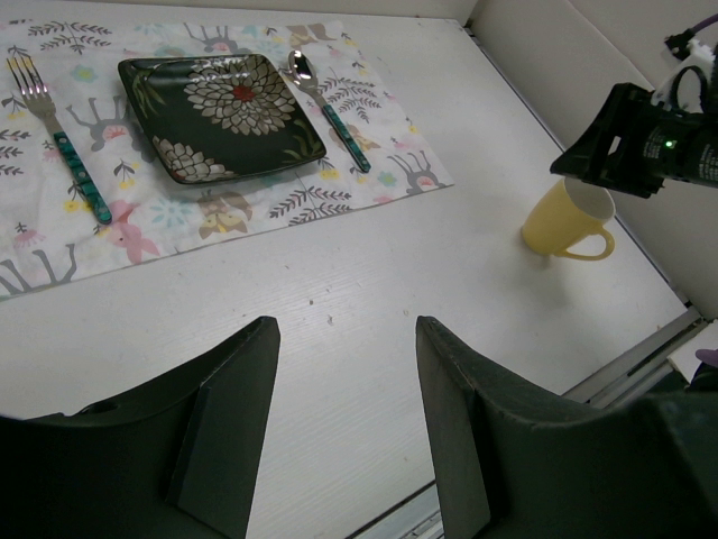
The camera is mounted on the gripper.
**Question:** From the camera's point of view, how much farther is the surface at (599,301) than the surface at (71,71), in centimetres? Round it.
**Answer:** Estimated 12cm.

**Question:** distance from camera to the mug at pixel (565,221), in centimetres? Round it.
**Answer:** The mug at pixel (565,221) sits about 55cm away.

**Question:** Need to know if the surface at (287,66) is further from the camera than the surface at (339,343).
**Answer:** Yep

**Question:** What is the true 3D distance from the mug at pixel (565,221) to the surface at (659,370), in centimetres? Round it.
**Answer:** Around 25cm, point to point.

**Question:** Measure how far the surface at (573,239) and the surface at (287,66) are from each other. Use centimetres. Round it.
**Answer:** Best guess: 46cm.

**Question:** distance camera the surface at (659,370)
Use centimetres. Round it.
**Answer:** About 59cm from the camera.

